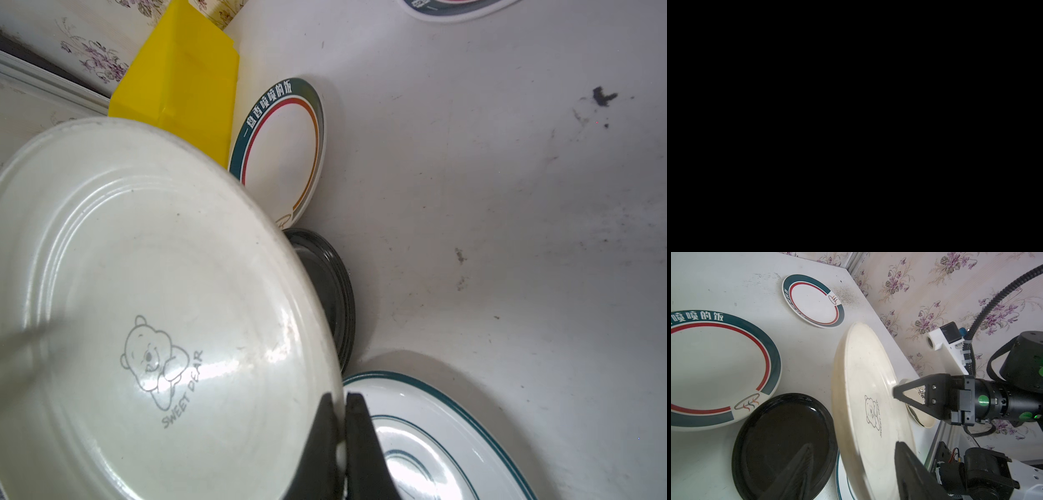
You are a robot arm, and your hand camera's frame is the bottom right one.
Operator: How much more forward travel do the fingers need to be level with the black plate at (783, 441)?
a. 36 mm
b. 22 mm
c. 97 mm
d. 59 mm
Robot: c
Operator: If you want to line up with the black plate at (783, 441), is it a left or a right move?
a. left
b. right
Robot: a
